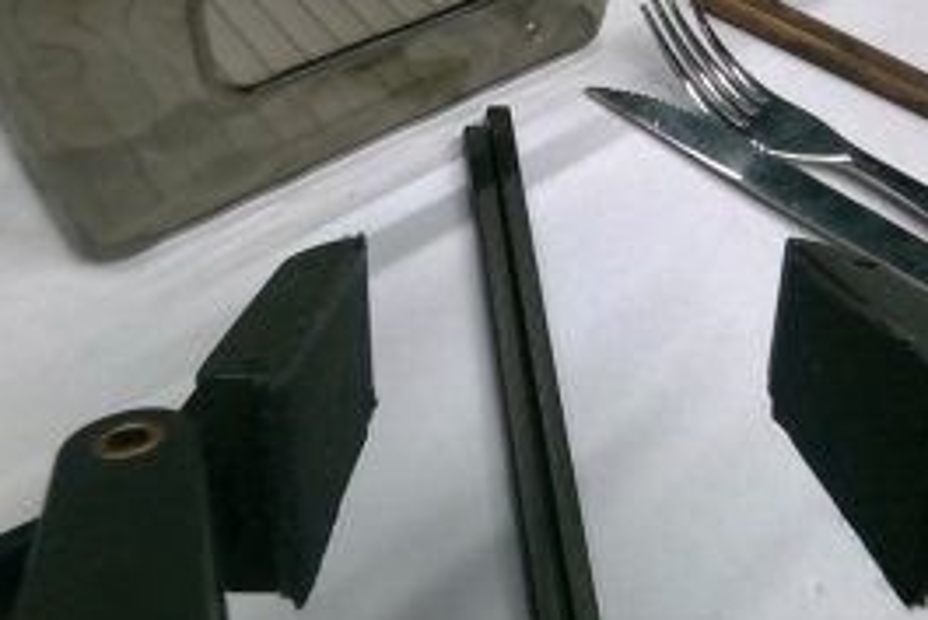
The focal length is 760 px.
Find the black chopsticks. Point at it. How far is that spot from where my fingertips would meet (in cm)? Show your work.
Where the fingertips would meet: pixel (572, 295), depth: about 11.4 cm
Black chopsticks: pixel (520, 352), depth: about 15.7 cm
Ahead = object depth - fingertip depth = 15.7 - 11.4 = 4.3 cm
Right of the fingertips: about -0.7 cm
Down from the fingertips: about 1.5 cm
Total distance = sqrt(ahead^2 + right^2 + down^2) = sqrt(4.3^2 + (-0.7)^2 + 1.5^2) = 4.6 cm
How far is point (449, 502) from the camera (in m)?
0.139
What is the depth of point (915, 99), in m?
0.220
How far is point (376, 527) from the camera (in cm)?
13.4
